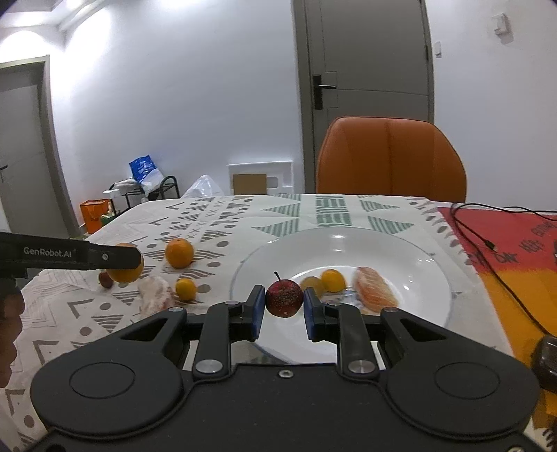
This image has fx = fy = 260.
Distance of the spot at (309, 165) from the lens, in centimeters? About 170.8 centimeters.
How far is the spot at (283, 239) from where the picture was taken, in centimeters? Estimated at 30.9 centimeters.
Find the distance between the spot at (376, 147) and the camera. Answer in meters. That's 0.728 meters.
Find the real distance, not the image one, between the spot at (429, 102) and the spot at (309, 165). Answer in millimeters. Roughly 944 millimeters.
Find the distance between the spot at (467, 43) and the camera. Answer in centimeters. That's 76.5 centimeters.
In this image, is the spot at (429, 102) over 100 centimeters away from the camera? yes
